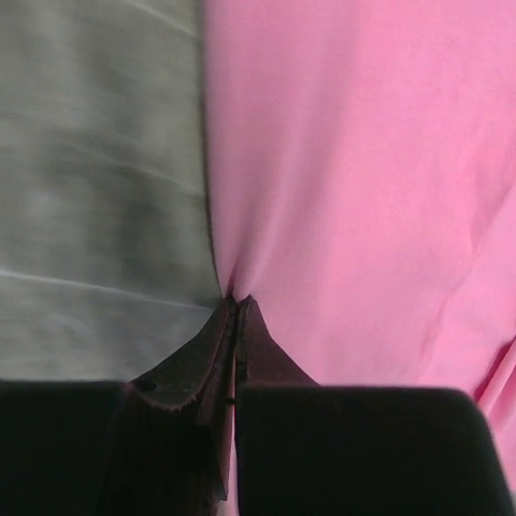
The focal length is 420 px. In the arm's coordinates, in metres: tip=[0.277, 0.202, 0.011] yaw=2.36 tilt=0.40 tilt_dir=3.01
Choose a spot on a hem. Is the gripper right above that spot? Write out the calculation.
Hem: at (237, 294)
Spot straight below the gripper: (237, 307)
Error right in the image ≈ 0.000 m
Error up in the image ≈ 0.006 m
Image right, in the arm's axes = (cos(yaw), sin(yaw)) = (cos(2.36), sin(2.36)) = (-0.710, 0.704)
Image up, in the arm's axes = (-sin(yaw), cos(yaw)) = (-0.704, -0.710)
Move = error right * image right + error up * image up = 0.000 * (-0.710, 0.704) + 0.006 * (-0.704, -0.710) = (-0.004, -0.004) m
Goal = tip + move = (0.277, 0.202) + (-0.004, -0.004) = (0.273, 0.198) m
Distance to move = sqrt((-0.004)^2 + (-0.004)^2) = 0.006 m
Lined up (within 0.02 m)? 0.006 < 0.02, so yes
